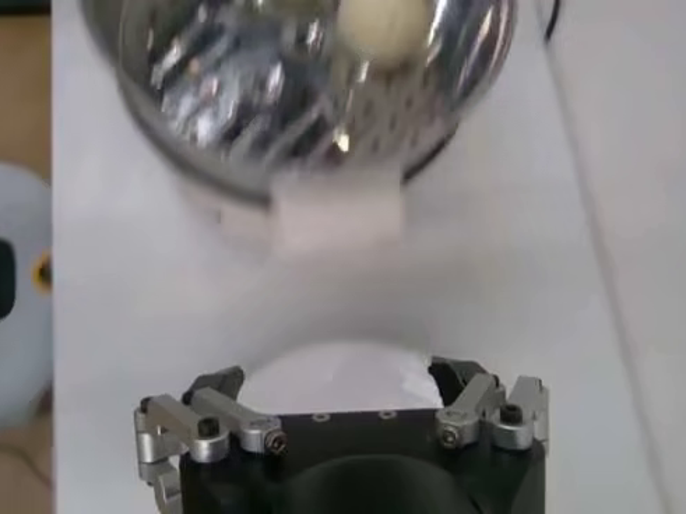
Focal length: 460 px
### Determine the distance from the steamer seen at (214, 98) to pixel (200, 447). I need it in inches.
About 11.3 inches

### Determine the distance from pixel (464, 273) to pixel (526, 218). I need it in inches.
About 4.2 inches

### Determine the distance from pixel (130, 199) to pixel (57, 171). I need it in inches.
About 3.2 inches

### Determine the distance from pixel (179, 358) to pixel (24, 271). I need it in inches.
About 25.0 inches

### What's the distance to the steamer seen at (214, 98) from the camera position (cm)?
About 35.3 centimeters

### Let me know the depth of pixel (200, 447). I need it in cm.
About 13.7 centimeters

